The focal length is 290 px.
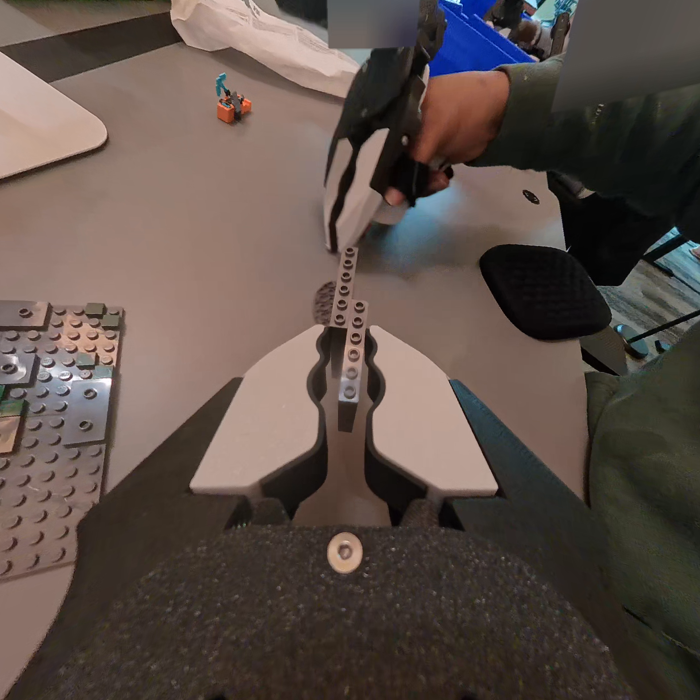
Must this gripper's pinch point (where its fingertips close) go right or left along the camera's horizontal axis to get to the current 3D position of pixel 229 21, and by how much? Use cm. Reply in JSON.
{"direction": "left", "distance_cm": 13.2}

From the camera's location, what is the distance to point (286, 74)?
0.37 meters

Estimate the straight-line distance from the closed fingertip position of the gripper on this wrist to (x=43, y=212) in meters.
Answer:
0.22

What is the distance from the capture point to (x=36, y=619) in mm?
115

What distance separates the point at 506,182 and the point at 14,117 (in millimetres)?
588

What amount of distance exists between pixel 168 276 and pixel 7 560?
159mm

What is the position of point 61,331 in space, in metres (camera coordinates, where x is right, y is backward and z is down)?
(-0.158, -0.160, -0.010)

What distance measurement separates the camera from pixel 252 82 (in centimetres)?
35.3

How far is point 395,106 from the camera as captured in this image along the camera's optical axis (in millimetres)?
207

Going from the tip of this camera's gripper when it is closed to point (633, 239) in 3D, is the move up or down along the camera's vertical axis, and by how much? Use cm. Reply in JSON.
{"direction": "up", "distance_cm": 30.5}

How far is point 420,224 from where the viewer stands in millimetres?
341

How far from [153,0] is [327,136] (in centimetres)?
27.2

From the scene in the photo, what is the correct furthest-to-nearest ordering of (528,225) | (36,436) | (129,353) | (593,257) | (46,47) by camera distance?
1. (593,257)
2. (528,225)
3. (46,47)
4. (129,353)
5. (36,436)

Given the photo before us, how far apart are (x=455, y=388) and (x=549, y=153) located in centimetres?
29.7

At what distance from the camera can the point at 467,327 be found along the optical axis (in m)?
0.29

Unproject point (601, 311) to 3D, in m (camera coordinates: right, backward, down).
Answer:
(0.304, -0.356, -0.046)

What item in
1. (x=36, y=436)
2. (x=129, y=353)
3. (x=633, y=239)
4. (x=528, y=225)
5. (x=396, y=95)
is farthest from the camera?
(x=633, y=239)

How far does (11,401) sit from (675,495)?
379 mm

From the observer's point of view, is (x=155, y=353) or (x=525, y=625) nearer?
(x=525, y=625)

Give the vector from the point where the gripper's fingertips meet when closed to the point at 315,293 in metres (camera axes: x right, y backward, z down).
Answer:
(-0.028, -0.100, -0.037)

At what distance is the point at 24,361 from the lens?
0.476 feet

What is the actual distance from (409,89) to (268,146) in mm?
170

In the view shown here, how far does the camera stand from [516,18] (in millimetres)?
808

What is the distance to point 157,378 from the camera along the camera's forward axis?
17.0 cm

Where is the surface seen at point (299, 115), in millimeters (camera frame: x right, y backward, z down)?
(-61, -357, -285)

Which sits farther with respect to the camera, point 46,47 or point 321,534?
point 46,47

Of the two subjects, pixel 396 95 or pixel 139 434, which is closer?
pixel 139 434
